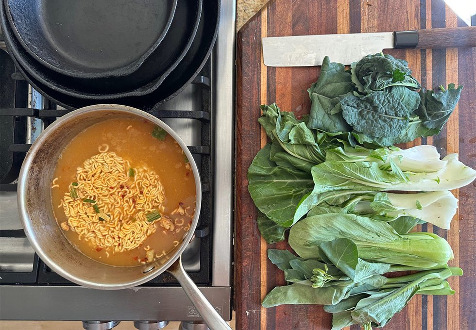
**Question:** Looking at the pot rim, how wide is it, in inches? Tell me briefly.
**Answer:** Around 7.9 inches across.

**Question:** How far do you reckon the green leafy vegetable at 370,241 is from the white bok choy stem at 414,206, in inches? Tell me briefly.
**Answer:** Best guess: 2.9 inches.

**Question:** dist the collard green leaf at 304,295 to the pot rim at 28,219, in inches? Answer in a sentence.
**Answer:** It comes to 13.5 inches.

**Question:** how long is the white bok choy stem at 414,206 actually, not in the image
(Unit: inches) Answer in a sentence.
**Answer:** It measures roughly 5.0 inches.

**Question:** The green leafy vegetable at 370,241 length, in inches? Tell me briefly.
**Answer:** 8.0 inches end to end.

